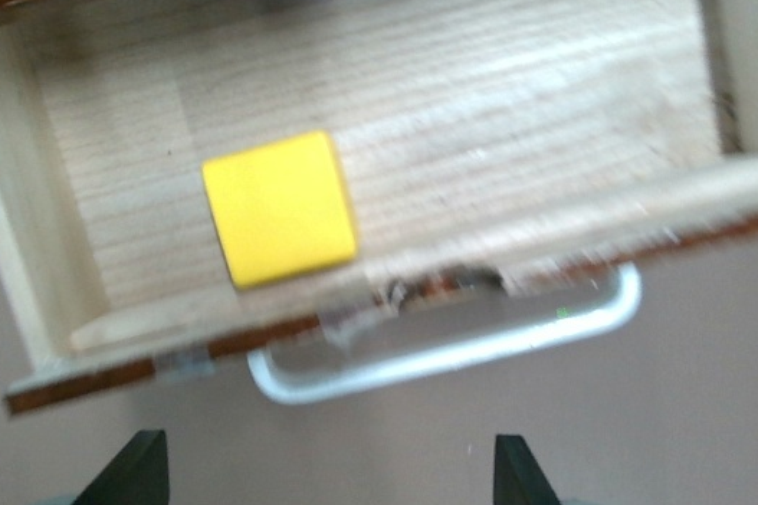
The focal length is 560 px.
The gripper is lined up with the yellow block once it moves 0.024 m to the left and 0.073 m up.
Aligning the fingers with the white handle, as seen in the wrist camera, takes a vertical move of 0.006 m up.
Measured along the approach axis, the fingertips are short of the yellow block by 0.052 m.
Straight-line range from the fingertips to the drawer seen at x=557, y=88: 0.181 m.
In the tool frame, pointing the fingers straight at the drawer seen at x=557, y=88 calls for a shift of 0.094 m to the right and 0.119 m up.
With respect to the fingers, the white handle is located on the right.
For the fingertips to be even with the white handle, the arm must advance 0.074 m.
